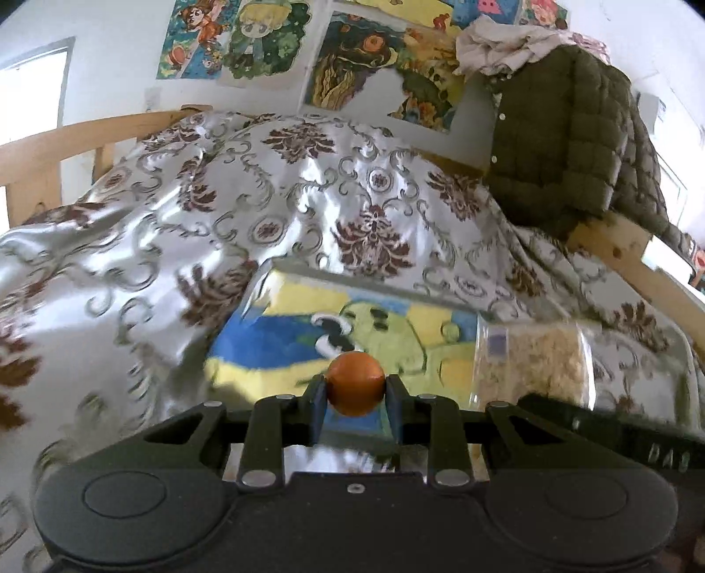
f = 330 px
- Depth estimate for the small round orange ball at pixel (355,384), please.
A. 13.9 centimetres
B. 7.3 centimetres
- A. 13.9 centimetres
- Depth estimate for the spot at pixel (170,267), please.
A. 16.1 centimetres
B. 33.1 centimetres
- B. 33.1 centimetres
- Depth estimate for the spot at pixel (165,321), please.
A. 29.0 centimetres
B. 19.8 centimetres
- A. 29.0 centimetres
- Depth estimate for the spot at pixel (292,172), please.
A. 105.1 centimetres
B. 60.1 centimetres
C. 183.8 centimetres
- B. 60.1 centimetres
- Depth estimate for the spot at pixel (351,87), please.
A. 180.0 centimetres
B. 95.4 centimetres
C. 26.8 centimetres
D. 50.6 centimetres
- B. 95.4 centimetres
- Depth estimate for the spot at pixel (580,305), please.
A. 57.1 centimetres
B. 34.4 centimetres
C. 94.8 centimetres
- A. 57.1 centimetres
